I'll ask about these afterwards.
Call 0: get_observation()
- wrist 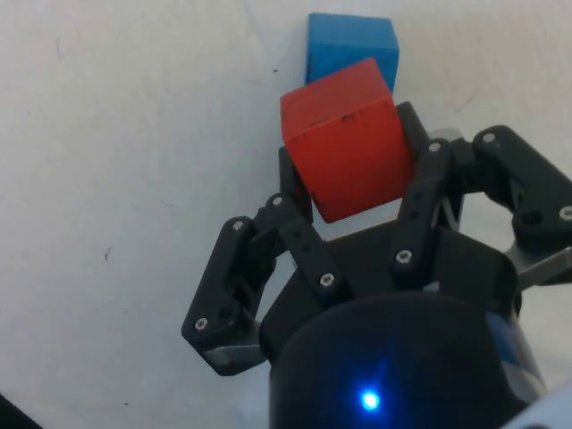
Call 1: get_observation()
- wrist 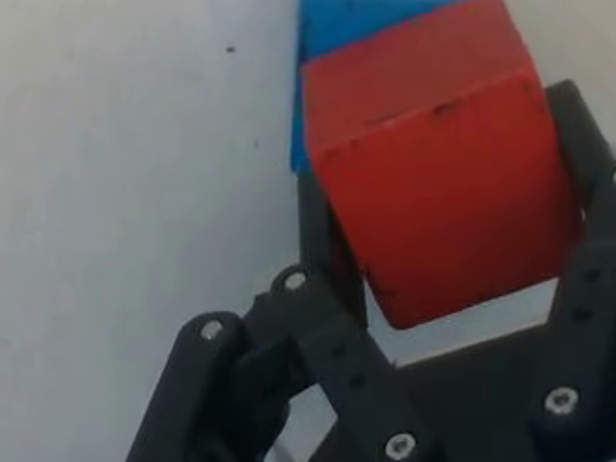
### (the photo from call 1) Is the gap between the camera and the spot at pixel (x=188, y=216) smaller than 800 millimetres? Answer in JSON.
{"value": true}

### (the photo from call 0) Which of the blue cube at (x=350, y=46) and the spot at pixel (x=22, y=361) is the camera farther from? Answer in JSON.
{"value": "spot at pixel (x=22, y=361)"}

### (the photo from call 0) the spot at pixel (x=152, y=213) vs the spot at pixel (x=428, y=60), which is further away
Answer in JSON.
{"value": "spot at pixel (x=152, y=213)"}

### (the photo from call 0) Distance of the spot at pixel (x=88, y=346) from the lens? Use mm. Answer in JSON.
{"value_mm": 526}

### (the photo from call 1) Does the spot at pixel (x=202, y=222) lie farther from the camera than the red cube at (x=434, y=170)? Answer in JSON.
{"value": true}

